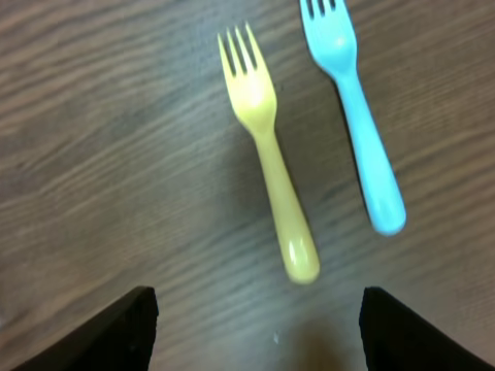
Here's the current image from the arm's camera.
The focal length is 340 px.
<question>Which side of the photo, bottom or top, should a crop start from so that the light blue fork @ (328,25) disappears before the yellow fork @ (252,94)? Answer in JSON.</question>
<answer>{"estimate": "top"}</answer>
<question>If a robot misplaced the light blue fork @ (328,25) onto the yellow fork @ (252,94)'s location, which direction in the image fixes it, right or left? Answer in JSON.</question>
<answer>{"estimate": "right"}</answer>
<question>Dragging the light blue fork @ (328,25) to the right in the image: away from the centre or toward the centre? Answer in JSON.</question>
<answer>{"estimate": "away from the centre"}</answer>
